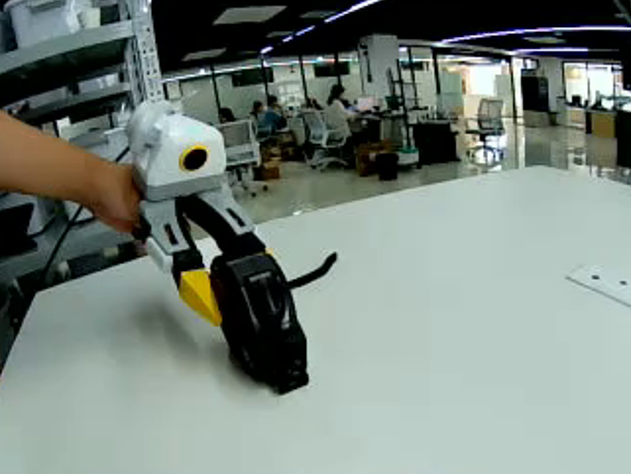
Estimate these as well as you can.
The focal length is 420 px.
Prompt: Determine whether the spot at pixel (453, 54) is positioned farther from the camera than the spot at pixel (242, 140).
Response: yes

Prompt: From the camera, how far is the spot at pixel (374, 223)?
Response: 2.0 feet

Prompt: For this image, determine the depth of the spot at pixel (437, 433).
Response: 0.7 feet

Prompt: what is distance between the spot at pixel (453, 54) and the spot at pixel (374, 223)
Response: 19.6 feet

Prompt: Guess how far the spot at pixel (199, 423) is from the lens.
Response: 0.8 feet

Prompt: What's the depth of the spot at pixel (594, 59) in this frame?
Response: 15.8 feet

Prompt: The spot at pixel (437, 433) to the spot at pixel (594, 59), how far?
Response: 22.4 feet

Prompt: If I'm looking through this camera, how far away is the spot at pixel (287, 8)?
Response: 16.5 feet

